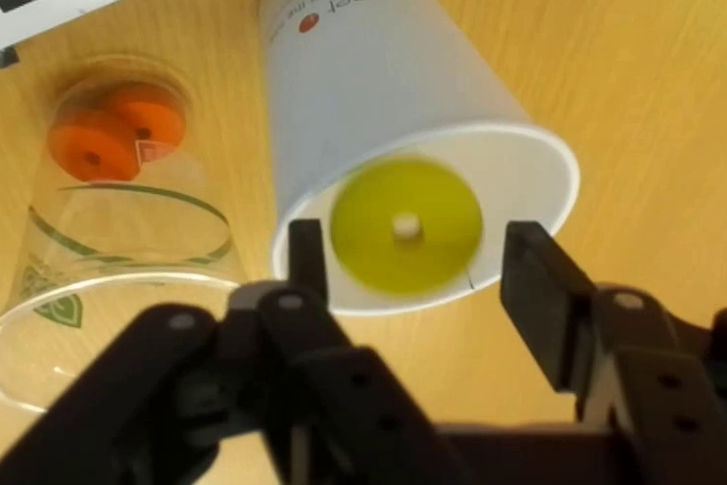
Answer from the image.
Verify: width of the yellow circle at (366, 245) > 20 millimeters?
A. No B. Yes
B
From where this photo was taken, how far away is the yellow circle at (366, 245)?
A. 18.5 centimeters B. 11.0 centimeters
A
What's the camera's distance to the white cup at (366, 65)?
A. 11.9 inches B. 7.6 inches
B
